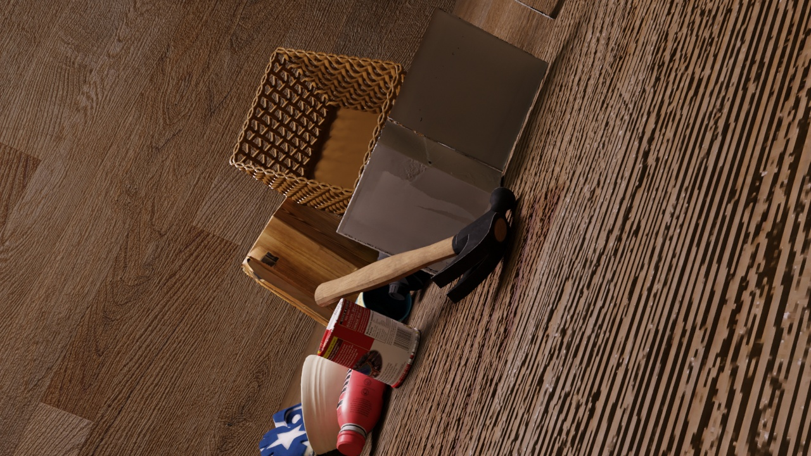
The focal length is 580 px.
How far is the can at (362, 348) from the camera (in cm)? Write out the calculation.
Opposite edges: (327, 325), (412, 361)
Physical span across the line of sight: about 12.8 cm
Span in the image = sqrt((412 - 327)^2 + (361 - 325)^2) = 92 px
Depth = focal length * physical span / span in the image = 580 * 12.8 / 92 = 80.7 cm
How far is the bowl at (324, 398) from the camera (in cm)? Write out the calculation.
Opposite edges: (327, 359), (314, 452)
Physical span across the line of sight: about 14.6 cm
Span in the image = sqrt((327 - 314)^2 + (452 - 359)^2) = 94 px
Depth = focal length * physical span / span in the image = 580 * 14.6 / 94 = 90.1 cm
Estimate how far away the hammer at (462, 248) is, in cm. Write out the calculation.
Opposite edges: (316, 304), (514, 195)
Physical span across the line of sight: about 27.1 cm
Span in the image = sqrt((514 - 316)^2 + (304 - 195)^2) = 226 px
Depth = focal length * physical span / span in the image = 580 * 27.1 / 226 = 69.5 cm
